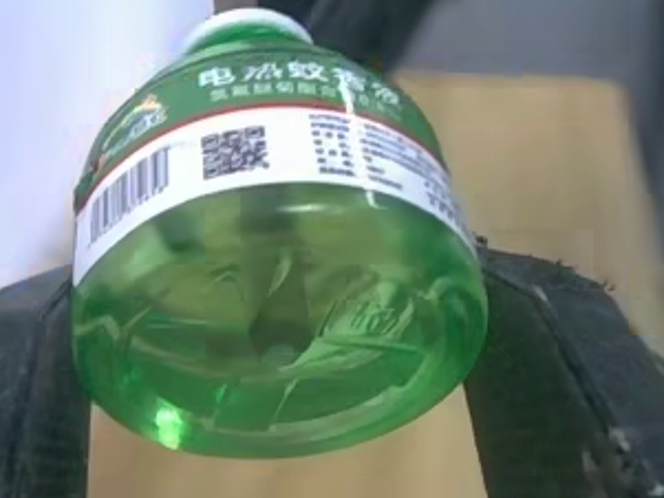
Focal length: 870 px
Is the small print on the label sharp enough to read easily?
No, the small print is too blurry to read easily.
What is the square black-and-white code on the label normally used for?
It is normally scanned with a phone or reader to bring up information or a link.
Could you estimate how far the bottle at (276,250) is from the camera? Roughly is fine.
~8 cm
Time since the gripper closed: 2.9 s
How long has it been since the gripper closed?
It has been 2.9 seconds since the gripper closed.
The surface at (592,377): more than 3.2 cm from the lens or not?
yes
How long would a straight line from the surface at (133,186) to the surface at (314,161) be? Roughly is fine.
~2 cm
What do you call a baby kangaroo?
A joey
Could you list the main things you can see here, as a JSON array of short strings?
["green bottle with a printed label", "dark gripper fingers", "tan surface"]
